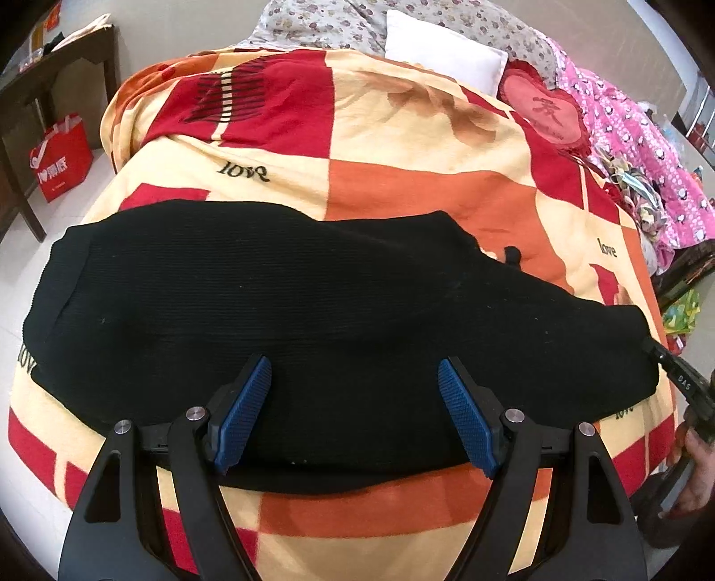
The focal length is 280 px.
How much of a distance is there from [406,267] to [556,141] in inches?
36.34

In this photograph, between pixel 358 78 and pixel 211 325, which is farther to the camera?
pixel 358 78

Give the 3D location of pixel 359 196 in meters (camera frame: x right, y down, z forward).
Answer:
(0.005, -0.077, 0.211)

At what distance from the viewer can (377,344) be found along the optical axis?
13.0cm

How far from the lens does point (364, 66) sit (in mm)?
316

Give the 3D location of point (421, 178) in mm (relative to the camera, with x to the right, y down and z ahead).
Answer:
(64, -110, 244)

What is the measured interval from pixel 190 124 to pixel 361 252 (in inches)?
10.76

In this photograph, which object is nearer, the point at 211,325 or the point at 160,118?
the point at 211,325

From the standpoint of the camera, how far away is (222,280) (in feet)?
0.400

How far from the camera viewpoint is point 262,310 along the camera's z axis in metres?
0.122

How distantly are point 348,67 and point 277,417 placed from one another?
43.0 cm

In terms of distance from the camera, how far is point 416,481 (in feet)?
0.379

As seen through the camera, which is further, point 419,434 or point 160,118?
point 160,118

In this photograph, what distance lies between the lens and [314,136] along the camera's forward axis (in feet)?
0.818

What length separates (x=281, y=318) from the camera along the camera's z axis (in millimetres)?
123

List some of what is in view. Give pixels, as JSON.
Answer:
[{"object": "red bag", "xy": [60, 159]}, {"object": "dark wooden desk", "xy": [54, 58]}]

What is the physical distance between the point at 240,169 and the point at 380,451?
0.233 m

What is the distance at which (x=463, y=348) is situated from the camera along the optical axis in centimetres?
13.7
